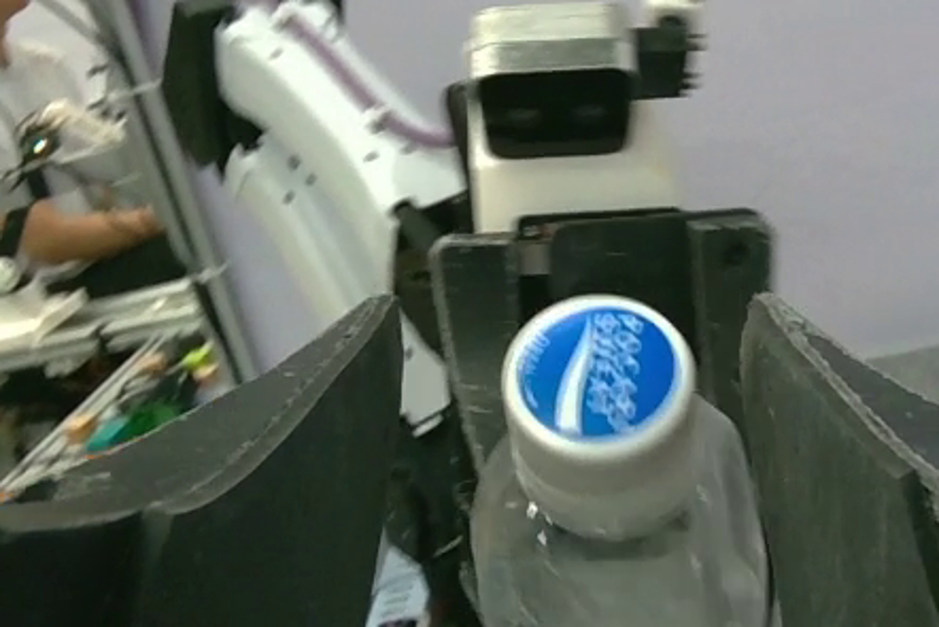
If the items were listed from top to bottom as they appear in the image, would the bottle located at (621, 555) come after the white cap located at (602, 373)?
Yes
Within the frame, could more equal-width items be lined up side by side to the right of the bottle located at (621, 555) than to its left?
No
